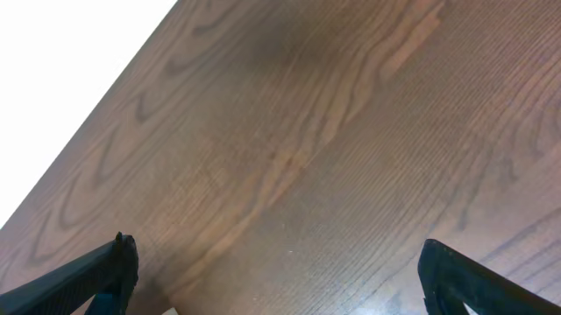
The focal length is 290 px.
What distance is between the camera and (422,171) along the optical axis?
335 millimetres

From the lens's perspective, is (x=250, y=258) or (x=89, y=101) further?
(x=89, y=101)

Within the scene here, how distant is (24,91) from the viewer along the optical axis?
15.54 inches

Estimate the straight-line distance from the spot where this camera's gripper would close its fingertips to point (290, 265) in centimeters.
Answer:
29.6

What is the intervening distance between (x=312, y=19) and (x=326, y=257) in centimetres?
32.1

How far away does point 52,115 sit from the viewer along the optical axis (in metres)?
0.449

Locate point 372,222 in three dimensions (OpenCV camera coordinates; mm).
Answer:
(116, 81, 346)

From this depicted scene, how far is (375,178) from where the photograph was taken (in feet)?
1.147

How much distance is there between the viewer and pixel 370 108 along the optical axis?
36.0cm

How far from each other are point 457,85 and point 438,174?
10.8cm

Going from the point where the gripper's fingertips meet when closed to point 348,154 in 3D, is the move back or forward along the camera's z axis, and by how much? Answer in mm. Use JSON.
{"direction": "forward", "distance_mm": 268}

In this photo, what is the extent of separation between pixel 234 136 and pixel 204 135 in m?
0.049

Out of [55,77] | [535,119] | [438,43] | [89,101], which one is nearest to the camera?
[535,119]

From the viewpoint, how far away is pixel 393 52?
14.13 inches

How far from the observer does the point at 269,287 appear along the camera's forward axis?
37.5cm

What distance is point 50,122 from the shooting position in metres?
0.456

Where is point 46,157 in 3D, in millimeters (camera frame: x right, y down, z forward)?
(-409, 3, 499)

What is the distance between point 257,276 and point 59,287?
0.345 metres

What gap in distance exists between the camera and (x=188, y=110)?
0.441 metres

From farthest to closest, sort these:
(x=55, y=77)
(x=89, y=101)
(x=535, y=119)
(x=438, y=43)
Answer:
(x=89, y=101) → (x=55, y=77) → (x=438, y=43) → (x=535, y=119)

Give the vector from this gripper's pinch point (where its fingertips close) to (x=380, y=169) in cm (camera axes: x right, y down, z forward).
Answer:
(12.7, -1.9, 25.4)

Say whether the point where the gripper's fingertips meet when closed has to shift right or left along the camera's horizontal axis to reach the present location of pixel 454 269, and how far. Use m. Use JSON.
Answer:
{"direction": "right", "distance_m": 0.048}

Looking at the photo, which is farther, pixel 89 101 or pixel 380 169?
pixel 89 101

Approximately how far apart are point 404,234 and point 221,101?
0.305 m

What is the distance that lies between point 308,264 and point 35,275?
0.495m

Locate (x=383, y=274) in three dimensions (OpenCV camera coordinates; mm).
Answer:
(125, 140, 336)

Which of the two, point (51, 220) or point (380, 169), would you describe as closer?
point (380, 169)
